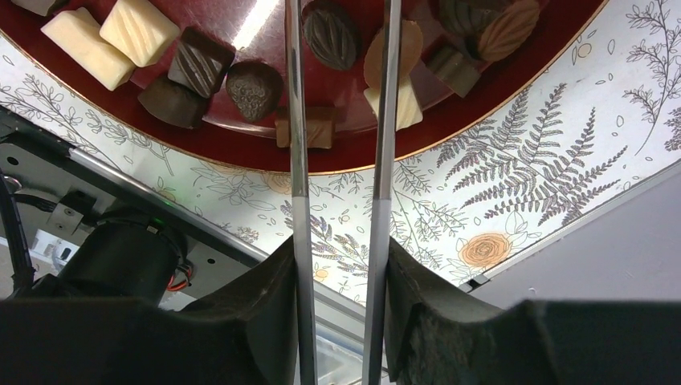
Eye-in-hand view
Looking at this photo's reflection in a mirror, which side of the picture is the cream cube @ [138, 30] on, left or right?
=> right
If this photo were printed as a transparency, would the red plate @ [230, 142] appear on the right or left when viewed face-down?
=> right
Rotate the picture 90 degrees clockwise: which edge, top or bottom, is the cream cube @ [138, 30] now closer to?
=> top
